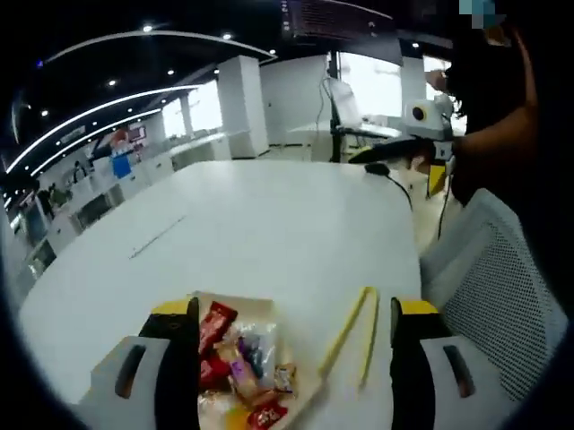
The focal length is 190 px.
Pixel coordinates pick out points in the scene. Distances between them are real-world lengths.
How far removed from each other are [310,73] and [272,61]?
1165 millimetres

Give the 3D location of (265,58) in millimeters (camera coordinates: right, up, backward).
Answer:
(-709, 4150, -3571)

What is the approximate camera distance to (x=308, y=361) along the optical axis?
0.168 m

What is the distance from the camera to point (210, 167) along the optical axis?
963mm

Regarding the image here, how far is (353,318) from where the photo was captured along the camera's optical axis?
21.0cm

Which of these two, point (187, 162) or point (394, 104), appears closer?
point (187, 162)

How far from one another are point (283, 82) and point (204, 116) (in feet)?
8.209

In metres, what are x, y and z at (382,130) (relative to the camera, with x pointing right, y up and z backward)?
(0.424, 0.420, -0.759)

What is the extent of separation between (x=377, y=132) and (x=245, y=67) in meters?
4.146

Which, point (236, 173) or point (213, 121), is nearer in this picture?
point (236, 173)

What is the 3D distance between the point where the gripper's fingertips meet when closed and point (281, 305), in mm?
135

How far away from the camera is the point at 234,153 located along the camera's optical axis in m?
4.229

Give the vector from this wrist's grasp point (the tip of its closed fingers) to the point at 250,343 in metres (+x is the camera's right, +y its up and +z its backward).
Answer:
(-0.044, -0.087, -0.047)

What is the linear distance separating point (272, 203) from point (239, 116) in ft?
13.601

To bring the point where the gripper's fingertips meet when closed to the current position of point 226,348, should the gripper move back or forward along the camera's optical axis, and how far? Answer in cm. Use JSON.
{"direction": "forward", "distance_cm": 2.9}

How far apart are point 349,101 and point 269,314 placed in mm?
1004

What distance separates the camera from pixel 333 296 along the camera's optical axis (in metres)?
0.246

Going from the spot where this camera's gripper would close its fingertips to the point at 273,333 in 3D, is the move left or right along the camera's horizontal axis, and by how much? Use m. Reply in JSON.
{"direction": "left", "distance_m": 0.021}

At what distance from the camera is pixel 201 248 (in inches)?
14.14

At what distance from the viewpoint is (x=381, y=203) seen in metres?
0.450

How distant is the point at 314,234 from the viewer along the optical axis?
14.63 inches

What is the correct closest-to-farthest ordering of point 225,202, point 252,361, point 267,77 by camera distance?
point 252,361
point 225,202
point 267,77

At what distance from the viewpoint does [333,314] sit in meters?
0.220

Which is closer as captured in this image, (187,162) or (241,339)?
(241,339)

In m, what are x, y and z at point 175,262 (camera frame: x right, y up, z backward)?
(-0.240, -0.088, -0.325)

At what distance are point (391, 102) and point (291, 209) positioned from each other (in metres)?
4.331

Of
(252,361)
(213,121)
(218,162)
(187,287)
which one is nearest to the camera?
(252,361)
